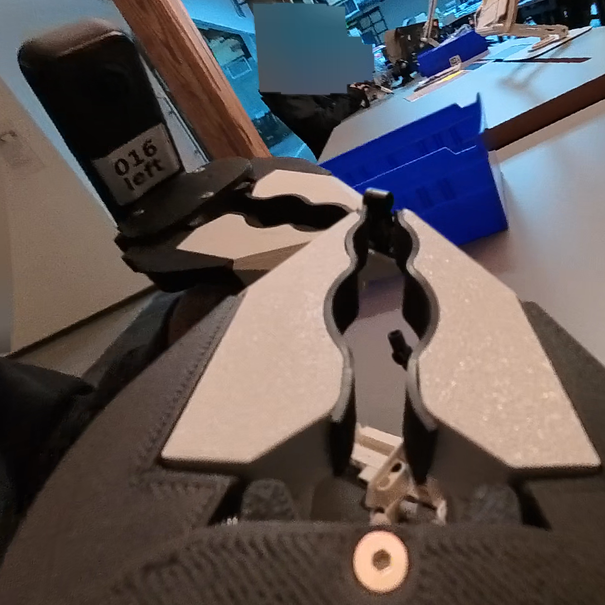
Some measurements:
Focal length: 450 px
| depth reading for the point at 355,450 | 277mm |
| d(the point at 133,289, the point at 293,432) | 4689mm |
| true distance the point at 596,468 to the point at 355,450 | 226mm |
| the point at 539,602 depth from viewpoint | 47mm |
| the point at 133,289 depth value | 4515mm |
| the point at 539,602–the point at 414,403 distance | 31mm |
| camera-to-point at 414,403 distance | 73mm |
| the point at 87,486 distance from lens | 70mm |
